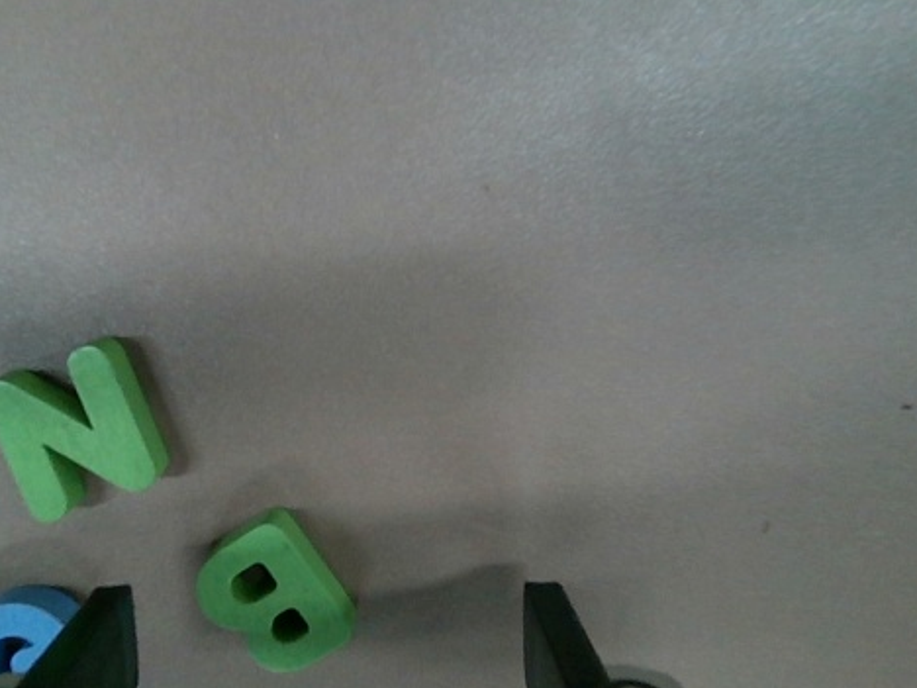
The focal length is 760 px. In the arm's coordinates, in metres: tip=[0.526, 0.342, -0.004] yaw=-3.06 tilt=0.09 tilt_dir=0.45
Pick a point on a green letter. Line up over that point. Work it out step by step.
Green letter: pixel (49, 430)
Spot straight below the gripper: (328, 606)
Gap right in the image ~ -0.055 m
Gap up in the image ~ 0.042 m
Image right, in the arm's axes = (cos(yaw), sin(yaw)) = (cos(-3.06), sin(-3.06)) = (-0.997, -0.082)
Image up, in the arm's axes = (-sin(yaw), cos(yaw)) = (0.082, -0.997)
Move = gap right * image right + gap up * image up = -0.055 * (-0.997, -0.082) + 0.042 * (0.082, -0.997) = (0.058, -0.037) m
Goal = tip + move = (0.526, 0.342) + (0.058, -0.037) = (0.584, 0.305) m
Length of the move = sqrt(0.058**2 + (-0.037)**2) = 0.069 m
Lined up already (within 0.02 m)? 0.069 >= 0.02, so no
